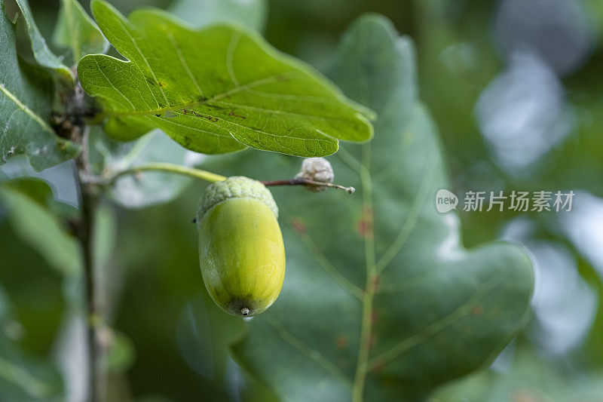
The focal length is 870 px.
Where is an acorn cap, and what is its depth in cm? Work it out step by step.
Pixel: (234, 192)
Opposite edges: (199, 199), (269, 191)
Apparent size = √((269 - 199)² + (199 - 191)²) = 70 px
Physical size ≈ 1.4 cm
Depth = focal length · physical size / apparent size = 870 · 1.4 / 70 = 17.4 cm
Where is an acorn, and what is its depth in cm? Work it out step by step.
Pixel: (240, 246)
Opposite edges: (233, 176), (248, 315)
Apparent size = √((248 - 233)² + (315 - 176)²) = 140 px
Physical size ≈ 2.6 cm
Depth = focal length · physical size / apparent size = 870 · 2.6 / 140 = 16.2 cm
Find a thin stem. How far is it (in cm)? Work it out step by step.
Pixel: (211, 176)
Opposite edges: (87, 178), (353, 189)
Apparent size = √((353 - 87)² + (189 - 178)²) = 266 px
Physical size ≈ 5.3 cm
Depth = focal length · physical size / apparent size = 870 · 5.3 / 266 = 17.3 cm
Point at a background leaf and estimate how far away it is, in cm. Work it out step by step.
Pixel: (380, 257)
Opposite edges: (380, 399), (383, 19)
Apparent size = √((383 - 380)² + (399 - 19)²) = 380 px
Physical size ≈ 9.8 cm
Depth = focal length · physical size / apparent size = 870 · 9.8 / 380 = 22.4 cm
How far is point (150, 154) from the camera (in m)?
0.232
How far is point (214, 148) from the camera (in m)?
0.167
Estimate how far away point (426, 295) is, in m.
0.227
